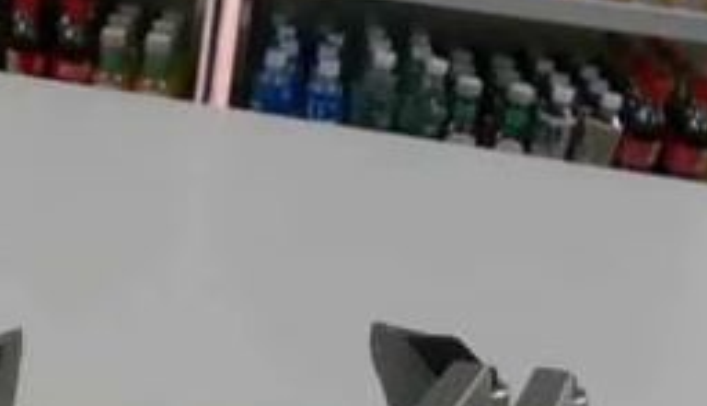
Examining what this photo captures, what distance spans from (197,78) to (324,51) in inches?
9.71

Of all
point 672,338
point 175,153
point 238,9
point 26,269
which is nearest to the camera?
point 26,269

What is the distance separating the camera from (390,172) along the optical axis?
532 mm

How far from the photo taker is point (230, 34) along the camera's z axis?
4.127 feet

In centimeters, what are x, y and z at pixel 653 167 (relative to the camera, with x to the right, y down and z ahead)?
(45.4, -5.6, 150.0)

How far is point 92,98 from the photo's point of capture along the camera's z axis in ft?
1.800

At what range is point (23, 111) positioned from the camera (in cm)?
51.3

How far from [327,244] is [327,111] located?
0.974m

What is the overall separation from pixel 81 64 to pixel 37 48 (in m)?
0.071

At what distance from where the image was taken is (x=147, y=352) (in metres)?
0.342

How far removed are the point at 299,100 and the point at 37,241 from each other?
3.445ft

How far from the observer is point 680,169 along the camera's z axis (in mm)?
1486

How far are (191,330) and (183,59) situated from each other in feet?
3.655

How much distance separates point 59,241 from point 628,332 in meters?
0.257

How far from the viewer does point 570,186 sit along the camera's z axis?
1.848ft

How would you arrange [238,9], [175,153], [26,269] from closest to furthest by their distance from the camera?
[26,269] < [175,153] < [238,9]

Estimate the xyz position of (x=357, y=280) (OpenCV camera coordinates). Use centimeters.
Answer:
(0.0, 3.5, 41.9)

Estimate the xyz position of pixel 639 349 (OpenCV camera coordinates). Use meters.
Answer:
(0.121, 0.063, 0.417)

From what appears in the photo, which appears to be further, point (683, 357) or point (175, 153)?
point (175, 153)

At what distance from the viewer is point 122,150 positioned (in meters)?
0.492

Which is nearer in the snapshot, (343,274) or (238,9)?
(343,274)

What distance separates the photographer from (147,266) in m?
0.395
